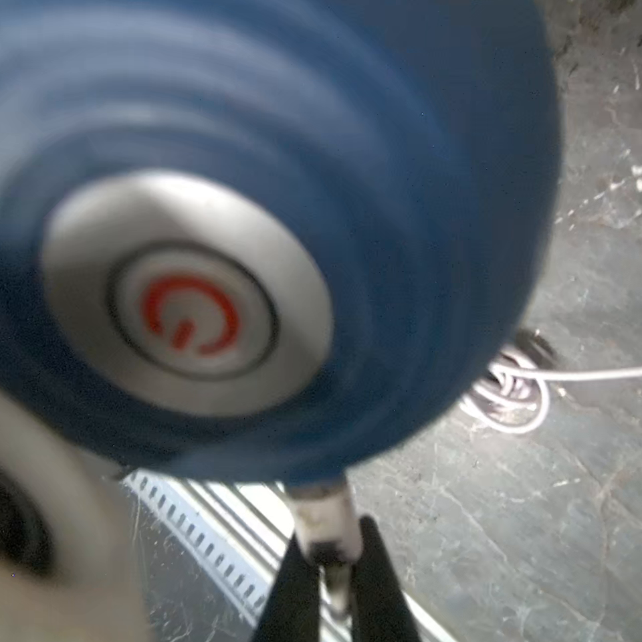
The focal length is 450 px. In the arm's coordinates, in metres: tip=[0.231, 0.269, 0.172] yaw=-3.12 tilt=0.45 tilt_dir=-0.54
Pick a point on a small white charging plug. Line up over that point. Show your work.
Small white charging plug: pixel (325, 519)
Where the gripper would land: (458, 311)
Gap right in the picture: about 0.002 m
Gap up in the picture: about 0.015 m (as if seen from straight overhead; perspective puts the point's pixel below the landing spot)
Picture right, in the arm's axes = (cos(yaw), sin(yaw)) = (cos(-3.12), sin(-3.12)) = (-1.000, -0.022)
Picture up, in the arm's axes = (-sin(yaw), cos(yaw)) = (0.022, -1.000)
Move = gap right * picture right + gap up * picture up = 0.002 * (-1.000, -0.022) + 0.015 * (0.022, -1.000) = (-0.002, -0.015) m
Target = tip + move = (0.231, 0.269) + (-0.002, -0.015) = (0.229, 0.254) m
Length of the move = sqrt((-0.002)^2 + (-0.015)^2) = 0.015 m
Lined up before moving (within 0.02 m)? 0.015 < 0.02, so yes
